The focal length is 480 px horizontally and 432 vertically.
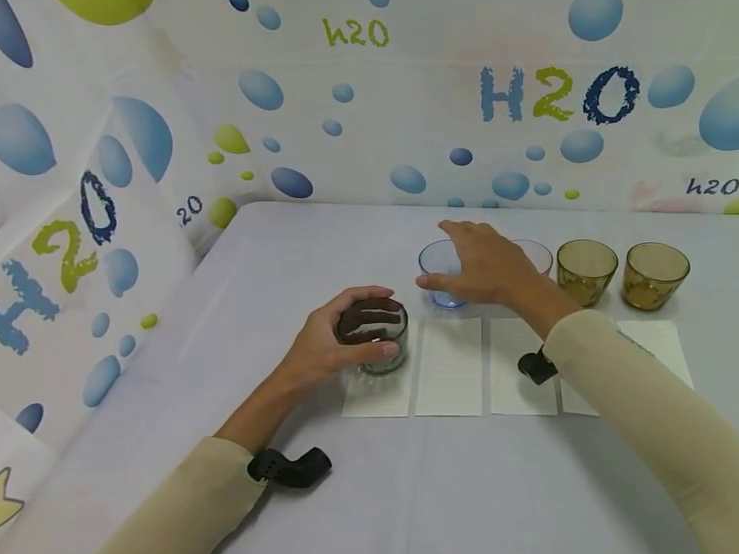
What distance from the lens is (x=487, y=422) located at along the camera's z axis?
49.2 centimetres

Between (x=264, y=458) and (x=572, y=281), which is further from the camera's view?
(x=572, y=281)

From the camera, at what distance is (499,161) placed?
67.3 cm

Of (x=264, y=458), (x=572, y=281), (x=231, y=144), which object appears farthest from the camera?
(x=231, y=144)

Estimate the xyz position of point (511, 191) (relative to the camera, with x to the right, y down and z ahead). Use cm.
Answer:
(22.1, -14.9, 71.8)

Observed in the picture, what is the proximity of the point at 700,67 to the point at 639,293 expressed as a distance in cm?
31.2

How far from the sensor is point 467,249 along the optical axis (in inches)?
19.97

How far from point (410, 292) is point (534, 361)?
21.8 cm

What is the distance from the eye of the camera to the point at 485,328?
0.58 m

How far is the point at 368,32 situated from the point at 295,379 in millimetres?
437

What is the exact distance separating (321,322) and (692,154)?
1.840 feet

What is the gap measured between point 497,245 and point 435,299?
5.96 inches

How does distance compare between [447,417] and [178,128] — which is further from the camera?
[178,128]

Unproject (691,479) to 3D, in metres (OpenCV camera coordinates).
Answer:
(0.209, 0.149, 0.287)

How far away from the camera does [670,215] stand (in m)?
0.68

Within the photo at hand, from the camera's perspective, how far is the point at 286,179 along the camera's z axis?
0.80 meters

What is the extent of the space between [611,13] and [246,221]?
1.947ft

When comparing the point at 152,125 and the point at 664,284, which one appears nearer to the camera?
the point at 664,284

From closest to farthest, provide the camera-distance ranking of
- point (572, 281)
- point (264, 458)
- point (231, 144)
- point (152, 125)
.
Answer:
point (264, 458)
point (572, 281)
point (152, 125)
point (231, 144)

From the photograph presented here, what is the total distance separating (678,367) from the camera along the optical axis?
0.49 metres

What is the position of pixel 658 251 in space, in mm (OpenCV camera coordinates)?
(362, -34, 544)

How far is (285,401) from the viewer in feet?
1.59

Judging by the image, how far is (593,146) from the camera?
611 millimetres
